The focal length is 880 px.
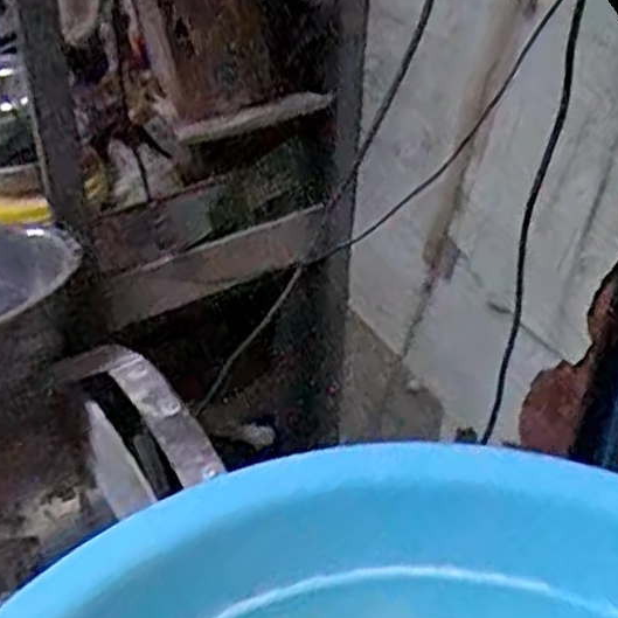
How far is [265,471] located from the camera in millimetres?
463

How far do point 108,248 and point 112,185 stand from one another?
8.9 centimetres

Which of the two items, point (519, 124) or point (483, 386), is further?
point (483, 386)

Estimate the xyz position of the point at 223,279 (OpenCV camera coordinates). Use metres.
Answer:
(-0.117, -0.040, 1.201)

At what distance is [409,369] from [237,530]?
78.1 cm

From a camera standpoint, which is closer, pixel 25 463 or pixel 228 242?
pixel 25 463

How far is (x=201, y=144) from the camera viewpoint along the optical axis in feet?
3.539

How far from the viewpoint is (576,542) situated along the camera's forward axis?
1.580 feet

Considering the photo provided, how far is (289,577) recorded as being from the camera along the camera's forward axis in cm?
47.8

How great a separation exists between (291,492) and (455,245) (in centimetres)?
65.1

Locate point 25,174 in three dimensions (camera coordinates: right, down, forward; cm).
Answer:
(-33.5, -15.8, 101.7)

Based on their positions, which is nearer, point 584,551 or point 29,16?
point 584,551

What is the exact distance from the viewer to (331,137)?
112.2 cm

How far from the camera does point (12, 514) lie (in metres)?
1.037

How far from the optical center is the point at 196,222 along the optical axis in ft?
3.746

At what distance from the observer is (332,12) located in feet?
3.534

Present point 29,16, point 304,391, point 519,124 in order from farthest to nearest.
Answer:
point 304,391 → point 29,16 → point 519,124

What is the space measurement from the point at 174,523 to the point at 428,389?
2.599 feet

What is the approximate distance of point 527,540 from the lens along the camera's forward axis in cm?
48.6

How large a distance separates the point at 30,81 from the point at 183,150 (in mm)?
224

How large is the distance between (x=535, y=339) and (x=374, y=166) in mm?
342

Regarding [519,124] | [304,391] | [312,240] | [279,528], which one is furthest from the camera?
[304,391]

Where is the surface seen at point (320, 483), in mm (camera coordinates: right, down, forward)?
(6, 92, 469)
